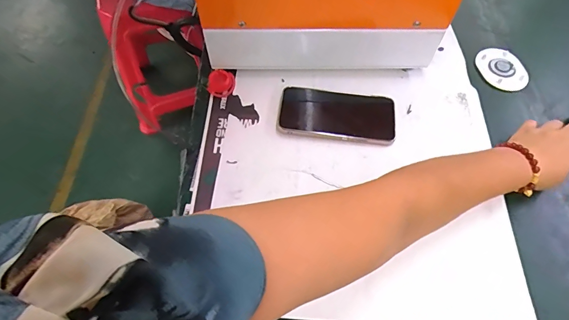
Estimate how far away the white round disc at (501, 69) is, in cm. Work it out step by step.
Opposite edges: (477, 69), (526, 69)
Actual size ≈ 7.9 cm
Size in pixels = 526 − 477 = 49 px
Focal length ≈ 360 px
Depth = focal length × actual size ÷ size in pixels = 360 × 7.9 ÷ 49 = 58.0 cm
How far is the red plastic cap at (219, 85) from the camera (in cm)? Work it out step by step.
Opposite edges: (221, 69), (221, 98)
Actual size ≈ 4.4 cm
Size in pixels = 98 − 69 = 29 px
Depth = focal length × actual size ÷ size in pixels = 360 × 4.4 ÷ 29 = 54.6 cm
